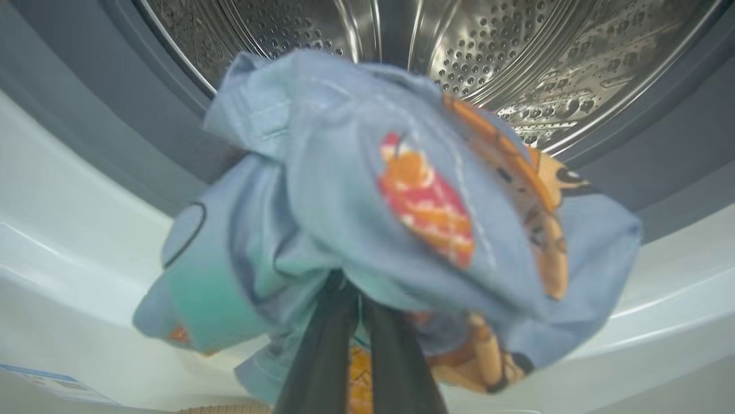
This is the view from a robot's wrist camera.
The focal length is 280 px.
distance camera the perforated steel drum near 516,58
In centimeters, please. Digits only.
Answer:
38.6
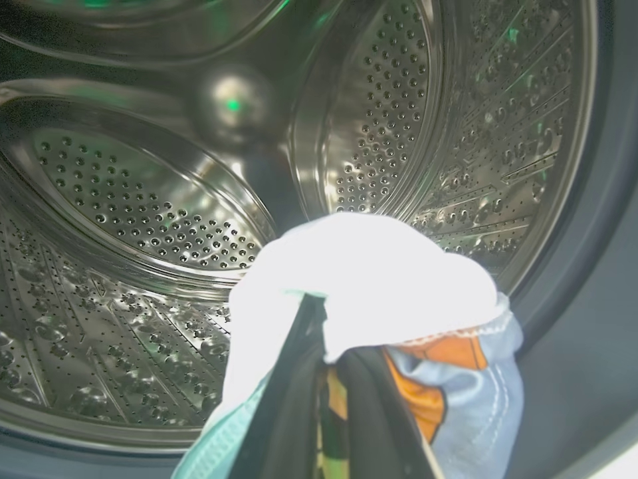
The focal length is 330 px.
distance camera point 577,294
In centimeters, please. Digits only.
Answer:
12.4
